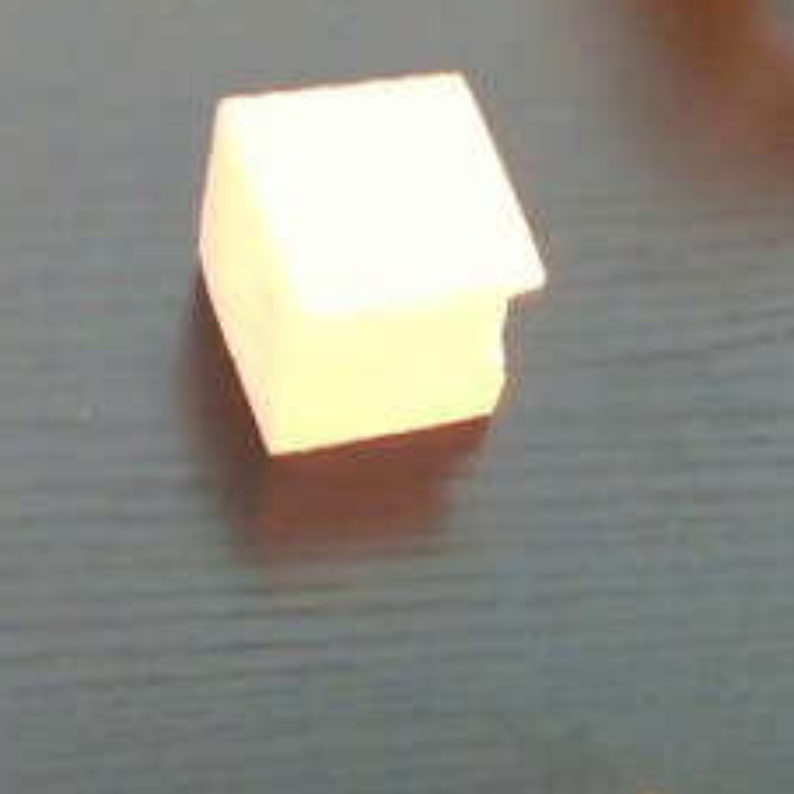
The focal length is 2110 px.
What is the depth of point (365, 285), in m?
0.29
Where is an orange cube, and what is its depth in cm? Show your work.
Position in the image: (358, 257)
Endpoints: (339, 84), (402, 432)
Apparent span = sqrt((402 - 339)^2 + (432 - 84)^2) = 354 px
True span: about 5.1 cm
Distance = focal length * true span / apparent span = 2110 * 5.1 / 354 = 30.4 cm
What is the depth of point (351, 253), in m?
0.29
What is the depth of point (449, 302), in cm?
29.8
